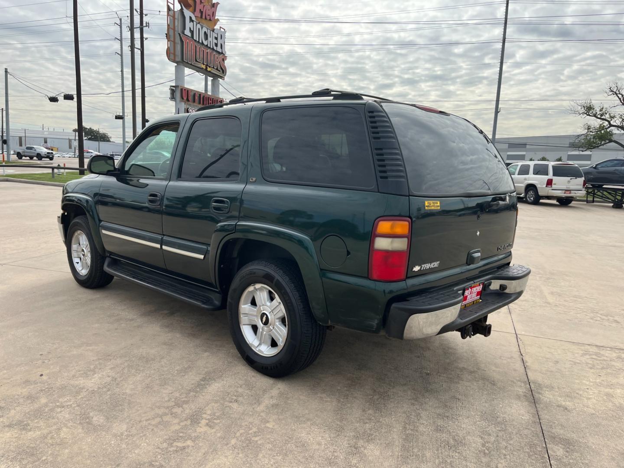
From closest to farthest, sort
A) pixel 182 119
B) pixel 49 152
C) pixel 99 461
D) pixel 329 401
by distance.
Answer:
pixel 99 461, pixel 329 401, pixel 182 119, pixel 49 152

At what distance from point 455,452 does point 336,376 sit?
100cm

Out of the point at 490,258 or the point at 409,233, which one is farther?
the point at 490,258

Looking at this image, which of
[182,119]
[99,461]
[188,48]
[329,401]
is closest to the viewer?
[99,461]

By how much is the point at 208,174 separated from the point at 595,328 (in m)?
3.82

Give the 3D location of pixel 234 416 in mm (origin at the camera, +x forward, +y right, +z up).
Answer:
(2547, -453, -1067)

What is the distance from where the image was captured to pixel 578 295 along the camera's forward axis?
5.15 meters

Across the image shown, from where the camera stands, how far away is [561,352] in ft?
11.8

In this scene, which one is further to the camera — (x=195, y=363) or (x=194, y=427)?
(x=195, y=363)

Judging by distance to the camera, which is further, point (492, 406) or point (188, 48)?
point (188, 48)

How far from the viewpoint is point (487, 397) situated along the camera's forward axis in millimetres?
2865

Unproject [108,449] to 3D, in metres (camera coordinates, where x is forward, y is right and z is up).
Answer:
(2.23, -1.04, -1.10)

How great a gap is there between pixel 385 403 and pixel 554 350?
1.79 metres

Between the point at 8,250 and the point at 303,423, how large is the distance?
6.00 metres

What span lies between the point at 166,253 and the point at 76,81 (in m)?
22.7

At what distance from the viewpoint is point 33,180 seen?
19.1 metres

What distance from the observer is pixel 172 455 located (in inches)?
86.9

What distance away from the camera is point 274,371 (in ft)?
9.68

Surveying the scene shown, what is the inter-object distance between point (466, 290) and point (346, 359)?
1.09 meters

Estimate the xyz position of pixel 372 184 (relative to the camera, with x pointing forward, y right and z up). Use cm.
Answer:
(251, 35, 29)

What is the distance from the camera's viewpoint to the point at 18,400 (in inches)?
103

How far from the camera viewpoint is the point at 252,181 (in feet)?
10.1

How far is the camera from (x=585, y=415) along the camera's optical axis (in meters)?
2.68
